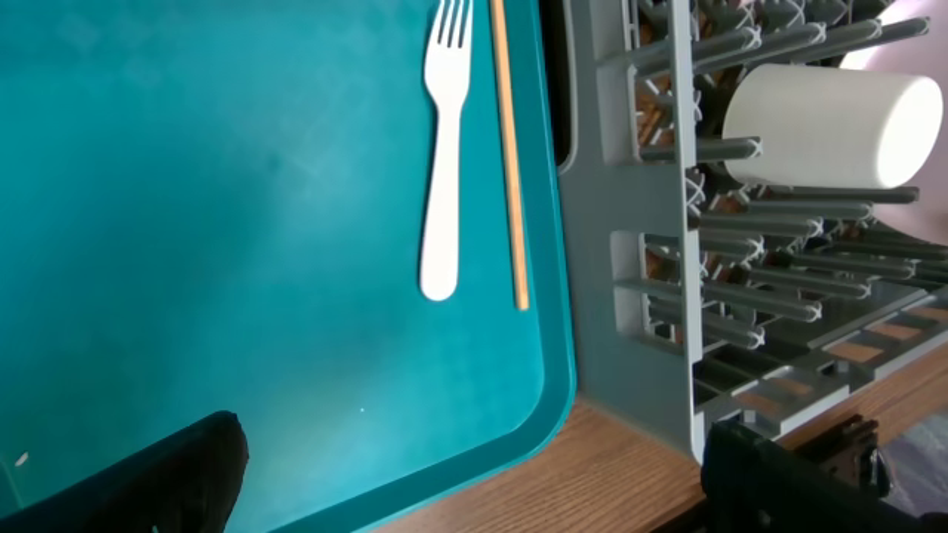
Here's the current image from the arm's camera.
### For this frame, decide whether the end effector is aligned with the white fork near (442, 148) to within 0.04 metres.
Yes.

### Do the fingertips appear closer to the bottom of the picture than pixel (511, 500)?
No.

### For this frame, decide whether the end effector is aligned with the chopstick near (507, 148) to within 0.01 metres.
No.

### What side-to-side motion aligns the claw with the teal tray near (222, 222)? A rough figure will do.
About 12 centimetres left, I think.

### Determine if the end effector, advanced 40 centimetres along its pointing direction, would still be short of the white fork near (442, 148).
No.

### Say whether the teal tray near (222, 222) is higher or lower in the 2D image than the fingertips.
In the 2D image, the teal tray near (222, 222) appears higher than the fingertips.

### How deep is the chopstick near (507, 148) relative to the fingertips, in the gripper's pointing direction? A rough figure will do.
I'd say 21 centimetres.

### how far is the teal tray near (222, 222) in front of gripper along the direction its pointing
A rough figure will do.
That'd be 14 centimetres.

